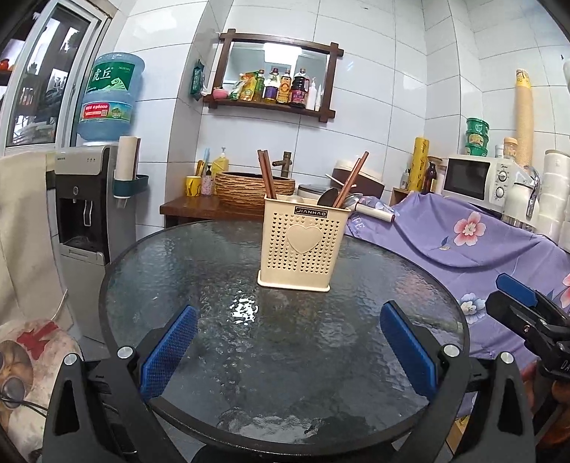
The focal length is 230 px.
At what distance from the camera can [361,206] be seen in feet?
3.17

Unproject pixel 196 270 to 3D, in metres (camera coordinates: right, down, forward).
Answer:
(-0.173, 0.076, 0.418)

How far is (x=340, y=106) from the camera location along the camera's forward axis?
1252mm

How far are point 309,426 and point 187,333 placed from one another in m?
0.16

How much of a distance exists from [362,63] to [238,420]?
1.73 m

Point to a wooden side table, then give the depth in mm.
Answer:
(200, 208), 934 mm

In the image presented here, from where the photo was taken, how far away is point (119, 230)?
79.6 cm

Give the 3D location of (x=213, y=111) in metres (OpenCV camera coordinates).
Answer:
(-0.434, -0.725, 1.204)

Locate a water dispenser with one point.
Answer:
(92, 219)

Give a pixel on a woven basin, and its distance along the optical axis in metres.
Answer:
(249, 185), 0.925 metres

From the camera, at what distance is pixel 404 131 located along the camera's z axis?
4.317 ft

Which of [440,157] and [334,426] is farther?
[440,157]

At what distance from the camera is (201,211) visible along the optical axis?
35.78 inches

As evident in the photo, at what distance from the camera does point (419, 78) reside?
3.906 ft

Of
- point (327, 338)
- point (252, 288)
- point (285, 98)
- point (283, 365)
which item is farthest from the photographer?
point (285, 98)

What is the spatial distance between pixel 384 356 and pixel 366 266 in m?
0.33

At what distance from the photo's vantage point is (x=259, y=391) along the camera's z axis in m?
0.19

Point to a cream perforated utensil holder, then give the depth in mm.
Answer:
[304,243], 380 mm

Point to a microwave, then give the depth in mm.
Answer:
[476, 178], 791 mm

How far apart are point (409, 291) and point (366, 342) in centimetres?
23.4

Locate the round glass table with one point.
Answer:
(252,360)

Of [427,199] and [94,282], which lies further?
[427,199]

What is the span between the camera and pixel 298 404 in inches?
7.00
